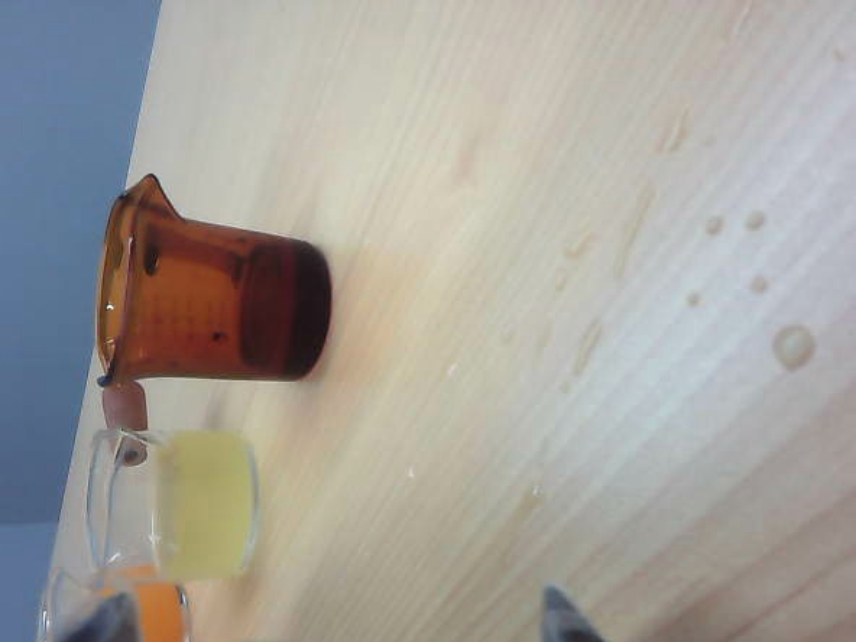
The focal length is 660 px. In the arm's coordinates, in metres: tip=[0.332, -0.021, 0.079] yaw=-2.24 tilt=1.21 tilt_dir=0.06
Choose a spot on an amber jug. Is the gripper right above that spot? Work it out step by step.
Amber jug: pixel (206, 311)
Spot straight below the gripper: (573, 586)
Error right in the image ~ -0.098 m
Error up in the image ~ 0.066 m
Image right, in the arm's axes = (cos(yaw), sin(yaw)) = (cos(-2.24), sin(-2.24)) = (-0.620, -0.784)
Image up, in the arm's axes = (-sin(yaw), cos(yaw)) = (0.784, -0.620)
Move = error right * image right + error up * image up = -0.098 * (-0.620, -0.784) + 0.066 * (0.784, -0.620) = (0.113, 0.036) m
New position = tip + move = (0.332, -0.021) + (0.113, 0.036) = (0.445, 0.015) m
Distance to move = sqrt(0.113**2 + 0.036**2) = 0.119 m
Lined up (within 0.02 m)? 0.119 >= 0.02, so no
